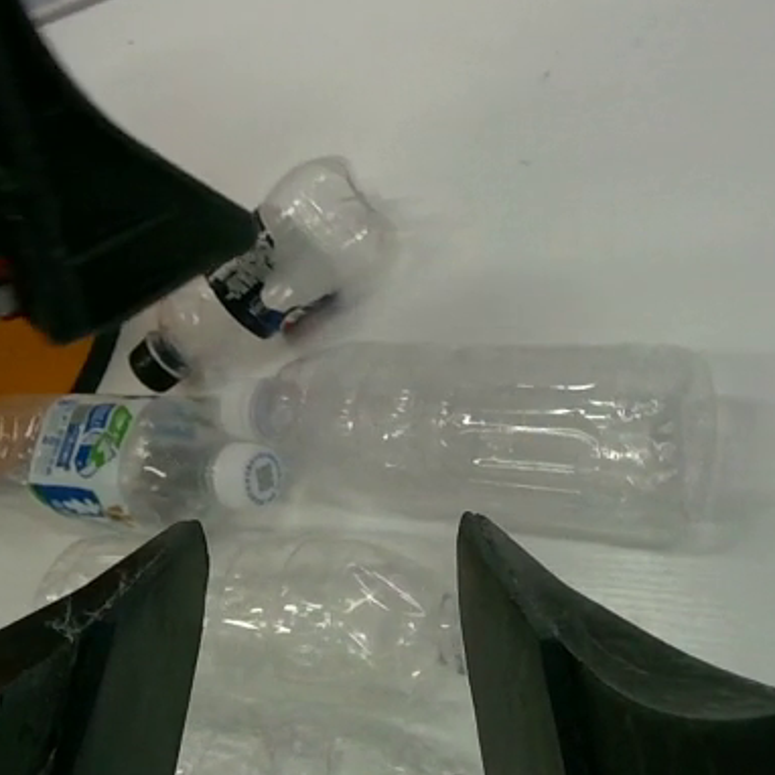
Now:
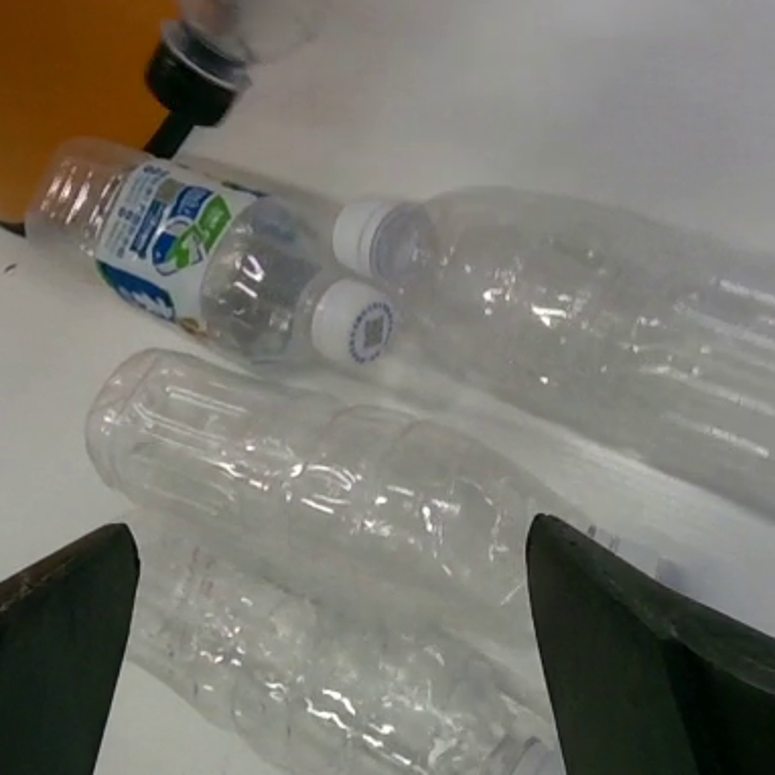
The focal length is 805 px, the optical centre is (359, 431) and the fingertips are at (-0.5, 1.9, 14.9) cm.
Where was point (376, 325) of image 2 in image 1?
[265, 471]
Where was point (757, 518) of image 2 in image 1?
[587, 543]
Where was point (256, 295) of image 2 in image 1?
[166, 476]
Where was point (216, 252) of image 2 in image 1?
[125, 446]
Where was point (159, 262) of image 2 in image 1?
[81, 469]
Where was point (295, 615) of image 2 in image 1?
[245, 738]
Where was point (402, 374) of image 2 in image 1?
[299, 516]
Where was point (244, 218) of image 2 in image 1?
[144, 414]
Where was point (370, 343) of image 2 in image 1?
[264, 488]
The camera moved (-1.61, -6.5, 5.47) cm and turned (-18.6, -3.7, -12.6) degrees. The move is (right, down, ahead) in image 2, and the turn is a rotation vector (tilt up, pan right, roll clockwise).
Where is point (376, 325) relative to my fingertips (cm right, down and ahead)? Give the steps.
Match in image 1: (265, 471)
Lens distortion: small
Corrected for the turn = (265, 471) rotated by (18.6, 3.7, 12.6) degrees = (338, 190)
Shift in y = 190 − 325 = -135 px
Pixels from centre = 190 − 431 = -241 px
Depth = (focal length × move down − pixels from centre × move ahead) ÷ shift = (805 × (-6.5) − (-241) × 5.47) ÷ (-135) = (-5232.5 − (-1318.27)) ÷ (-135) = -3914.23 ÷ (-135) = 29.0 cm
Right of the camera = (x − centre x) × depth ÷ focal length = (376 − 359) × 29.0 ÷ 805 = 0.6 cm
Down from the camera = (y − centre y) × depth ÷ focal length = (325 − 431) × 29.0 ÷ 805 = -3.8 cm
Offset = (right, down, depth) − fingertips = (0.6, -3.8, 29.0) − (-0.5, 1.9, 14.9) = (1.1, -5.7, 14.1) cm
If I closed now, would that point be between the fingertips? no
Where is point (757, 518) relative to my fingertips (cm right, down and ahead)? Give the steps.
Match in image 1: (587, 543)
Lens distortion: small
Corrected for the turn = (587, 543) rotated by (18.6, 3.7, 12.6) degrees = (642, 335)
Shift in y = 335 − 518 = -183 px
Pixels from centre = 335 − 431 = -96 px
Depth = (focal length × move down − pixels from centre × move ahead) ÷ shift = (805 × (-6.5) − (-96) × 5.47) ÷ (-183) = (-5232.5 − (-525.12)) ÷ (-183) = -4707.38 ÷ (-183) = 25.7 cm
Right of the camera = (x − centre x) × depth ÷ focal length = (757 − 359) × 25.7 ÷ 805 = 12.7 cm
Down from the camera = (y − centre y) × depth ÷ focal length = (518 − 431) × 25.7 ÷ 805 = 2.8 cm
Offset = (right, down, depth) − fingertips = (12.7, 2.8, 25.7) − (-0.5, 1.9, 14.9) = (13.2, 0.9, 10.8) cm
If I closed now, would that point be between the fingertips? no
